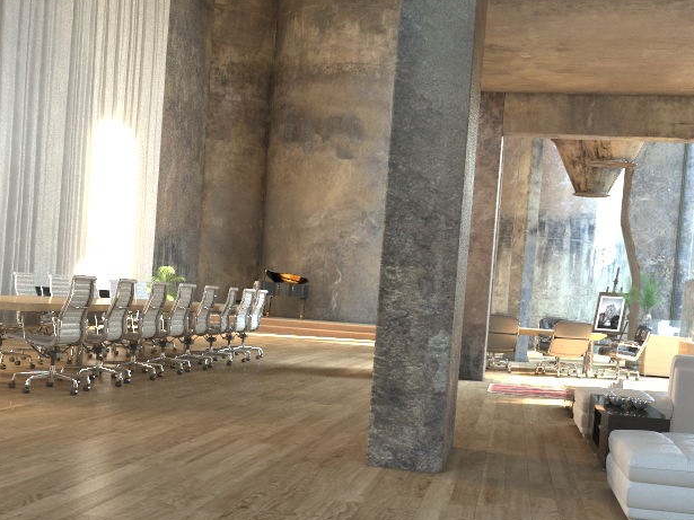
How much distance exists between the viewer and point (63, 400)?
780 centimetres

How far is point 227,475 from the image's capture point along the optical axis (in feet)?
16.9

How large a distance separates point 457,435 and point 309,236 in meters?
20.3

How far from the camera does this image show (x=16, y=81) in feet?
57.1

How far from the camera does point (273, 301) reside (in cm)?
2827

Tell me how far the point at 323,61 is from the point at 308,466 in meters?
23.1

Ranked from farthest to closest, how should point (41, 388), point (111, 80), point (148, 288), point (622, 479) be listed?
point (148, 288) → point (111, 80) → point (41, 388) → point (622, 479)

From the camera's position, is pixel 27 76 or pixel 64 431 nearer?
pixel 64 431

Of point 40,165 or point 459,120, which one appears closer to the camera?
point 459,120

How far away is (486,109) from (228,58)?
54.1 ft

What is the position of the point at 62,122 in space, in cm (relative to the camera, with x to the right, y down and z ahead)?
(-547, -263, 1914)

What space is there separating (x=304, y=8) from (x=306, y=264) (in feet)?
23.4

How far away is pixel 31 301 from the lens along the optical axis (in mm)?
8455

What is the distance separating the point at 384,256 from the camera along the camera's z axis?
5.85 metres

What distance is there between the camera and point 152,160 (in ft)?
78.5

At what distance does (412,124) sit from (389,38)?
22.5 metres

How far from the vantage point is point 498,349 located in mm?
15533

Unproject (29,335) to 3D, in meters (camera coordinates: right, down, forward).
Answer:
(-2.74, 0.65, 8.43)

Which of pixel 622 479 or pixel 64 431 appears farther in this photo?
pixel 64 431

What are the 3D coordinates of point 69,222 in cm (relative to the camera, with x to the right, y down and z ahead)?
(-548, -73, 1950)

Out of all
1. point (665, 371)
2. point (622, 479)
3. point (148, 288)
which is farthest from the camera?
point (148, 288)

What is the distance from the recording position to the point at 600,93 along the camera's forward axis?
13.2m

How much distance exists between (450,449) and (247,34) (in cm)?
2399
